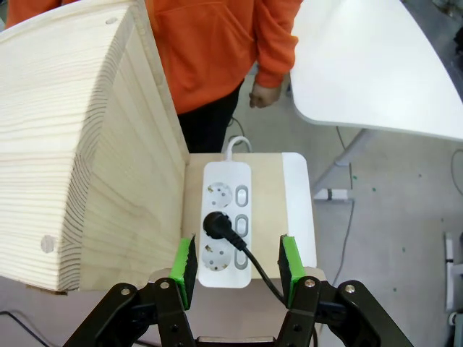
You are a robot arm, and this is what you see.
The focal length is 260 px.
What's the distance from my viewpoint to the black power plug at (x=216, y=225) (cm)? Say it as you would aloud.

thirty-one centimetres

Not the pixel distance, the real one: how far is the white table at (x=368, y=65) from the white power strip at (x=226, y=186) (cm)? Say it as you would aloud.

fifty-six centimetres

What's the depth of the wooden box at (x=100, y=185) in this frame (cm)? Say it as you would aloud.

thirteen centimetres

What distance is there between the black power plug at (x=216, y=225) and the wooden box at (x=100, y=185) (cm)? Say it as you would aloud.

nineteen centimetres

